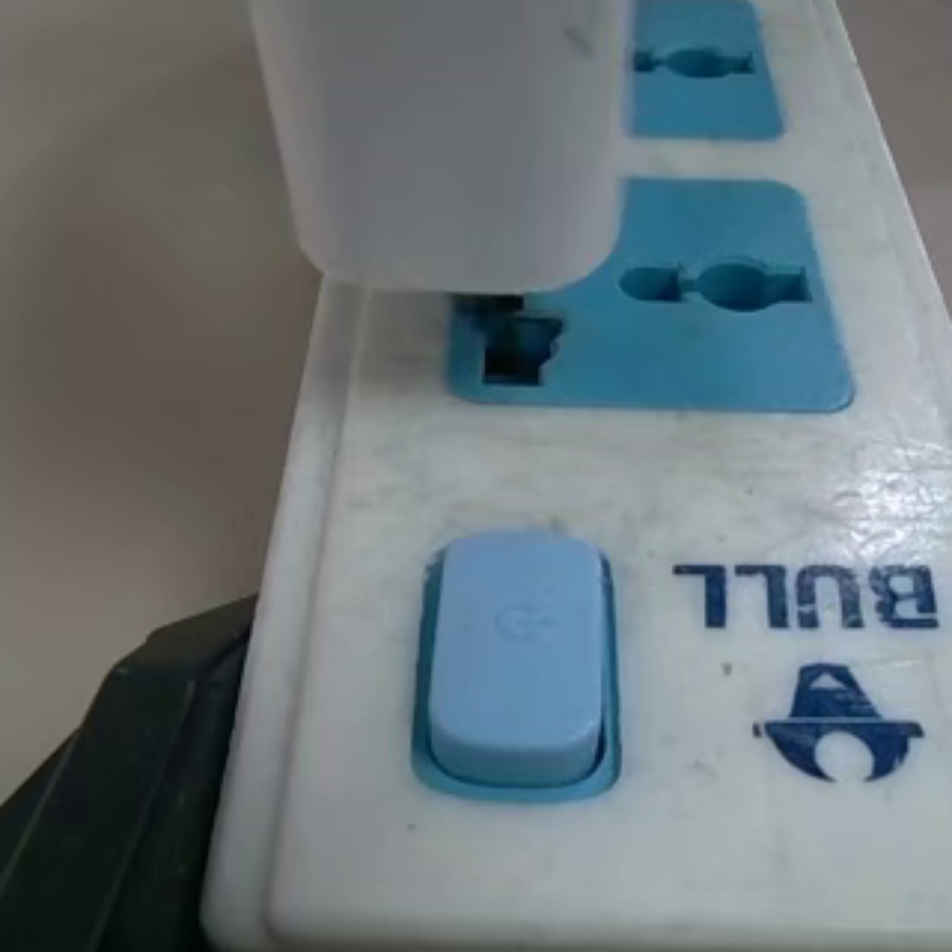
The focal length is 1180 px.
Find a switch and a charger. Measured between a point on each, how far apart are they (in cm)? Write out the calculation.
Switch: at (516, 664), depth ≈ 7.6 cm
Charger: at (429, 46), depth ≈ 6.8 cm
Offset across the image ≈ 3.7 cm
Depth offset = 7.6 − 6.8 = 0.8 cm
Distance = √(offset across the image² + depth offset²) = √(3.7² + 0.8²) = 3.8 cm
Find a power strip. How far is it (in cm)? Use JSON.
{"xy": [751, 599], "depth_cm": 8.3}
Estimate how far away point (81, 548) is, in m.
0.122
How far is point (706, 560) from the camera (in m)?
0.085
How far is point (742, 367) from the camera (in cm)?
9.8
